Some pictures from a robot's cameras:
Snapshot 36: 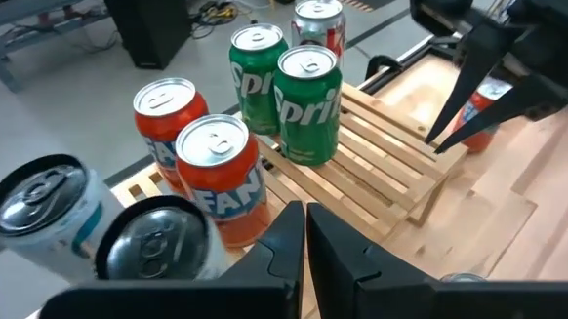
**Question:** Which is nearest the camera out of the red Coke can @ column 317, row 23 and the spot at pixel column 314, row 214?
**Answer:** The spot at pixel column 314, row 214.

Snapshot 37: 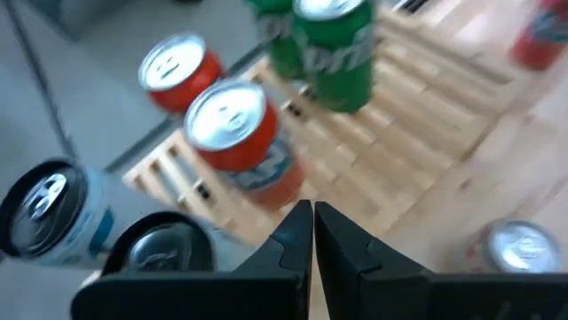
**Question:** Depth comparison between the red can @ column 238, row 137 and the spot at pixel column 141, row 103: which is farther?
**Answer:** The spot at pixel column 141, row 103.

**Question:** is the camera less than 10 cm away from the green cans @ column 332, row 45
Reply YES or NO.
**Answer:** NO.

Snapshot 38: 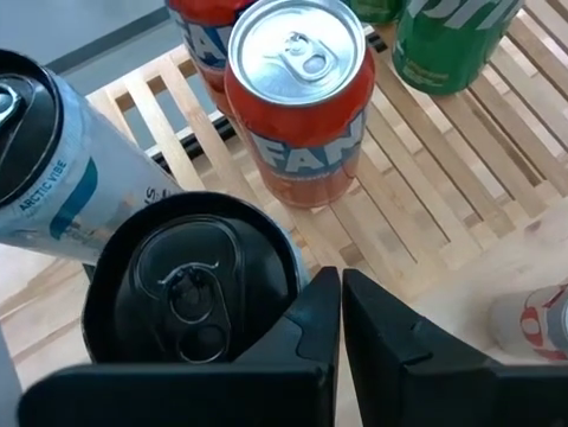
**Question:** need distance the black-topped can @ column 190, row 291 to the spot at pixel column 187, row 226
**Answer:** 1.7 cm.

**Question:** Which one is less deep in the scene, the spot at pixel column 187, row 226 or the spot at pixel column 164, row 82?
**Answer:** The spot at pixel column 187, row 226.

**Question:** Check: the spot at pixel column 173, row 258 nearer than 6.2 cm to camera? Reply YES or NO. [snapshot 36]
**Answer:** NO.

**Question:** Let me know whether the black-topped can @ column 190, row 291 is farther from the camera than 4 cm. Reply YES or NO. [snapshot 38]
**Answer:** YES.

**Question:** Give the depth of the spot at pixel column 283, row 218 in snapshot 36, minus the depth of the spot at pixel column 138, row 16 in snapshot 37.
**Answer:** -220.4 cm.

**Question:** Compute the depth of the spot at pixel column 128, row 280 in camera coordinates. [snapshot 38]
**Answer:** 9.9 cm.

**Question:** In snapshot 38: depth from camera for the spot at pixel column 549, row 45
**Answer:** 27.8 cm.

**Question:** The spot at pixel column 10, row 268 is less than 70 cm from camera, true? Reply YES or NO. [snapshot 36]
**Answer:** NO.

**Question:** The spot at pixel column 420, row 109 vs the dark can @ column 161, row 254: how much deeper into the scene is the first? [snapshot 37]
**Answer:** 17.2 cm.

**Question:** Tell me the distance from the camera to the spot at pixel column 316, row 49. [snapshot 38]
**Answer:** 14.9 cm.

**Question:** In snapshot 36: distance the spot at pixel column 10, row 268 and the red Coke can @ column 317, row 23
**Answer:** 179.7 cm.

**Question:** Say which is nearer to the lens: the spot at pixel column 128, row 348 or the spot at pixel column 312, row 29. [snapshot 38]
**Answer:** The spot at pixel column 128, row 348.

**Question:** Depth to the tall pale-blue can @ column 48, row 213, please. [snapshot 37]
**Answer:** 14.4 cm.

